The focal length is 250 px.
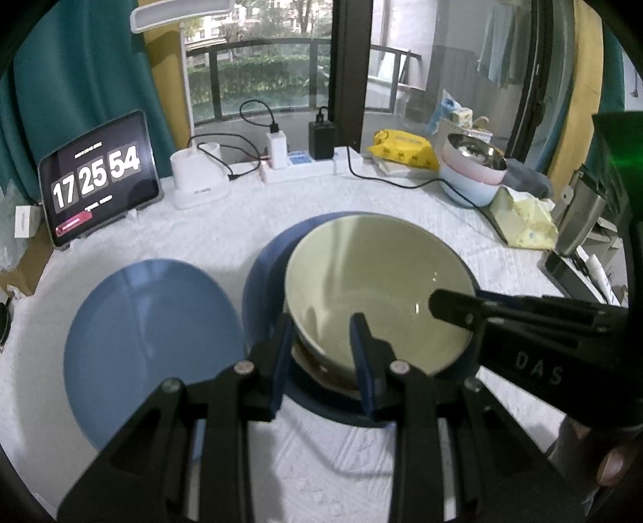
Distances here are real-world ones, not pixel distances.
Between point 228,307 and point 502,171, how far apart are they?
415 millimetres

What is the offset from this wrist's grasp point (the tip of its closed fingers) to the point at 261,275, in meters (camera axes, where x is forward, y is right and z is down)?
(0.033, -0.039, -0.024)

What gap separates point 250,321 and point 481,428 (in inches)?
5.00

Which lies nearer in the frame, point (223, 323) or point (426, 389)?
point (426, 389)

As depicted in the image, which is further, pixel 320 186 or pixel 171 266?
pixel 320 186

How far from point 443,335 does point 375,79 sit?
2.450 metres

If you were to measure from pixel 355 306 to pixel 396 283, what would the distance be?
3.8 cm

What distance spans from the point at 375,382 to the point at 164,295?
0.726ft

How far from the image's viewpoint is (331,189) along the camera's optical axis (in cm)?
39.3

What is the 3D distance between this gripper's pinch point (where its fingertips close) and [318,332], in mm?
41

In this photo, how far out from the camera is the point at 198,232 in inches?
12.22

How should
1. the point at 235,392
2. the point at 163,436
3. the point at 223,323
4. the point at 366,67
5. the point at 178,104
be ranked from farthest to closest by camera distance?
the point at 366,67 > the point at 178,104 > the point at 223,323 > the point at 235,392 > the point at 163,436

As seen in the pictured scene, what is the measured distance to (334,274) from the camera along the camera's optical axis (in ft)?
0.618

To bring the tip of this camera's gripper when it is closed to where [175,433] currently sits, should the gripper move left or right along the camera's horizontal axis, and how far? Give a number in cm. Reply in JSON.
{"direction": "left", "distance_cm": 4.2}

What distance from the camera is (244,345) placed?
6.70 inches

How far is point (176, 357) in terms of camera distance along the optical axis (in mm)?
182

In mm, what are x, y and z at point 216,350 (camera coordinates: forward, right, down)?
(187, -88, 77)

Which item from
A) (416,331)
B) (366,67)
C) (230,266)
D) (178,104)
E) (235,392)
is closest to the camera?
(235,392)

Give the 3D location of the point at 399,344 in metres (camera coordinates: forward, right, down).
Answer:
(0.165, 0.058, 0.062)

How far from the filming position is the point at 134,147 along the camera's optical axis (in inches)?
11.89

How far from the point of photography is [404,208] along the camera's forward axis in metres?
0.364

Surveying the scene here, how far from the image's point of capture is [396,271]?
7.44 inches

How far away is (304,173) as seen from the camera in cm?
41.3

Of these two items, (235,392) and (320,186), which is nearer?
(235,392)

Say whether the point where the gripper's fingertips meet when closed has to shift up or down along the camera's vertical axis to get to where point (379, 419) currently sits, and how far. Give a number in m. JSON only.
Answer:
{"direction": "down", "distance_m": 0.018}

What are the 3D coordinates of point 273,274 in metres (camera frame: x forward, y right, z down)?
(0.170, -0.032, 0.010)

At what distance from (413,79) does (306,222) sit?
2.273m
